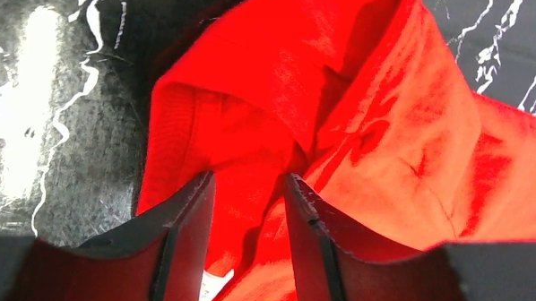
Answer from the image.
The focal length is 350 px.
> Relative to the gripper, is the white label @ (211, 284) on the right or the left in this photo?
Left.
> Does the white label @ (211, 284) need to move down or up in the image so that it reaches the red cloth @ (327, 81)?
Up.
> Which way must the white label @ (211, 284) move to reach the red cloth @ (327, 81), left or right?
Right.
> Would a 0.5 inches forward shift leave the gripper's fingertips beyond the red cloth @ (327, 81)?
No.
